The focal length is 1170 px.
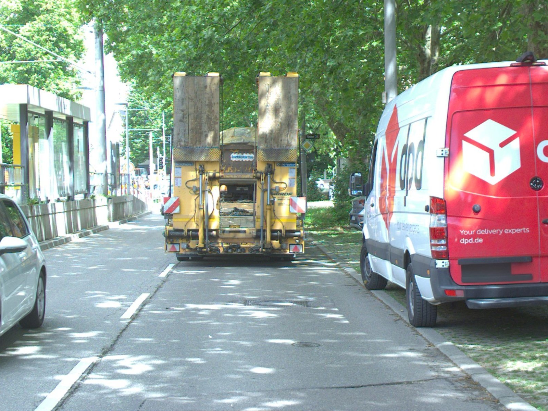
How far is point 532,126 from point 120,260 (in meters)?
13.5

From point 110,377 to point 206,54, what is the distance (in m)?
19.4

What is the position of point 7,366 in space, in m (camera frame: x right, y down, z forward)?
(-2.23, 1.34, 9.79)

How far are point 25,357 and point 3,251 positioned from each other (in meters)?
0.95

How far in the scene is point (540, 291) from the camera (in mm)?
10724

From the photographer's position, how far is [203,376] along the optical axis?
30.6 feet

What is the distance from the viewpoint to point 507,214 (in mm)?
10732

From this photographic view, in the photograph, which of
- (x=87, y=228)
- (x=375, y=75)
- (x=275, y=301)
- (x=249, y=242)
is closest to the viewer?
(x=275, y=301)

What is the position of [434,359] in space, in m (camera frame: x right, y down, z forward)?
(1.42, 1.35, 10.40)

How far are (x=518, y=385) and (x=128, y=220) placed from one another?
112 ft

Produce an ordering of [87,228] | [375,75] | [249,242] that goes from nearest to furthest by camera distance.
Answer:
[249,242]
[375,75]
[87,228]

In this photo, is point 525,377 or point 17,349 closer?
point 525,377

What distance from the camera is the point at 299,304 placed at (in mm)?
15048

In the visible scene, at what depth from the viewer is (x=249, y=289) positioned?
17.1 m

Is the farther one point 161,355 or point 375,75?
point 375,75

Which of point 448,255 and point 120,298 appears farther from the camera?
point 120,298

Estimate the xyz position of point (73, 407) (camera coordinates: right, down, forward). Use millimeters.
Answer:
(-1401, 1402, 8185)

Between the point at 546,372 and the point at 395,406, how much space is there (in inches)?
67.9

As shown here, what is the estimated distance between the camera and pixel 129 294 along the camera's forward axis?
16.2m

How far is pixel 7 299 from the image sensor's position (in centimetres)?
996

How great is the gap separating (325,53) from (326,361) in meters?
17.8

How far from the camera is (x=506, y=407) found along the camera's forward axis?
8.08m

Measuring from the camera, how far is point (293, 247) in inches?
821
